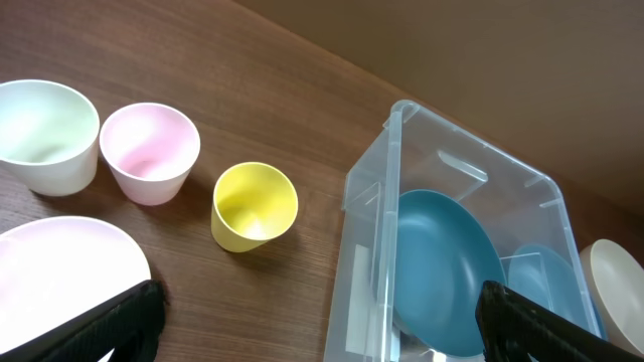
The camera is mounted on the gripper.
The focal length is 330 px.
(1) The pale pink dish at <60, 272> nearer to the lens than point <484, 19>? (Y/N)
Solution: Y
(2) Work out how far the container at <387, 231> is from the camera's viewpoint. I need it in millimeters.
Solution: 279 millimeters
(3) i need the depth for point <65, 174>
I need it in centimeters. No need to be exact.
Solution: 26 centimeters
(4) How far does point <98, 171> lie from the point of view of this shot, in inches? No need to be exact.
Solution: 13 inches
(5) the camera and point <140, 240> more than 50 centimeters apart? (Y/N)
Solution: N
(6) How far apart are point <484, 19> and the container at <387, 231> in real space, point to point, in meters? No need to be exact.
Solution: 0.40 meters
